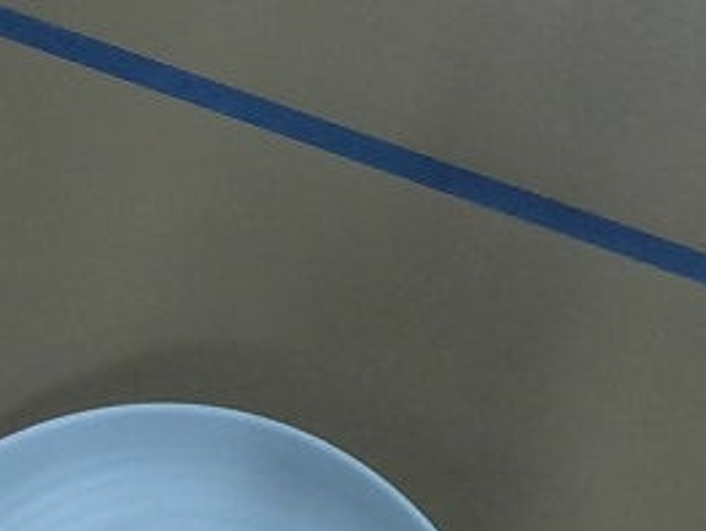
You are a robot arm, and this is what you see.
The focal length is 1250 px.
Prompt: Can you tell how far the point at 98,114 is from the camera? No need to be exact. Spell it out.
Response: Forty-four centimetres.

Prompt: What's the spatial distance between the point at 448,246 and the point at 30,33? No need to be exact. Spell it out.
Response: Sixteen centimetres.

Prompt: Taking depth into account, what's the distance between the point at 98,114 and the point at 308,497? No need to be exact. Spell it out.
Response: Fifteen centimetres.

Prompt: Could you work out the distance between the point at 211,505 and the point at 518,171? No need to be exact. Spell it out.
Response: Fifteen centimetres.

